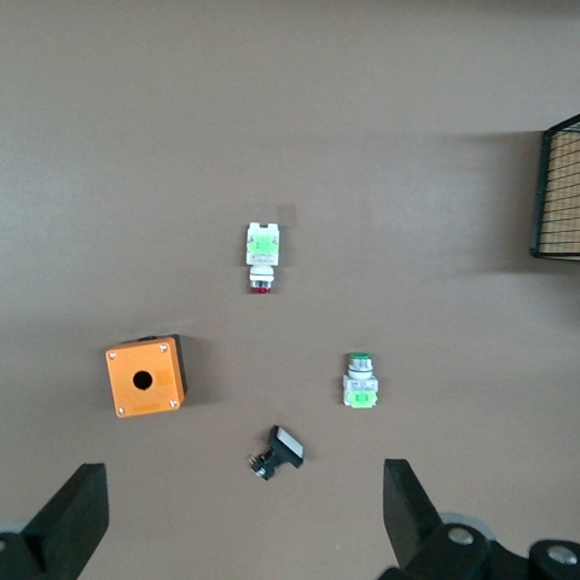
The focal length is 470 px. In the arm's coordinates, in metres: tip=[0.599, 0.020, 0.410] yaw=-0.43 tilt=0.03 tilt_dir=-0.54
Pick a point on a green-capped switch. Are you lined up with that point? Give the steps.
Green-capped switch: pixel (359, 381)
Where the gripper would land: (260, 315)
Offset right in the picture ≈ 0.117 m
Offset up in the picture ≈ -0.080 m
Picture right, in the arm's axes = (cos(yaw), sin(yaw)) = (cos(-0.43), sin(-0.43)) = (0.909, -0.417)
Picture up, in the arm's axes = (-sin(yaw), cos(yaw)) = (0.417, 0.909)
Move = offset right × picture right + offset up × picture up = 0.117 × (0.909, -0.417) + (-0.080) × (0.417, 0.909) = (0.073, -0.122) m
Goal = tip + move = (0.599, 0.020) + (0.073, -0.122) = (0.672, -0.102) m
Length of the move = √(0.073² + (-0.122)²) = 0.142 m
Lined up (within 0.02 m)? 0.142 ≥ 0.02, so no
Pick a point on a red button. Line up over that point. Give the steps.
Red button: pixel (264, 254)
Where the gripper would land: (260, 315)
Offset right in the picture ≈ 0.006 m
Offset up in the picture ≈ 0.074 m
Picture right, in the arm's axes = (cos(yaw), sin(yaw)) = (cos(-0.43), sin(-0.43)) = (0.909, -0.417)
Picture up, in the arm's axes = (-sin(yaw), cos(yaw)) = (0.417, 0.909)
Move = offset right × picture right + offset up × picture up = 0.006 × (0.909, -0.417) + 0.074 × (0.417, 0.909) = (0.036, 0.065) m
Goal = tip + move = (0.599, 0.020) + (0.036, 0.065) = (0.635, 0.085) m
Length of the move = √(0.036² + 0.065²) = 0.074 m
Lined up before moving (within 0.02 m)? 0.074 ≥ 0.02, so no
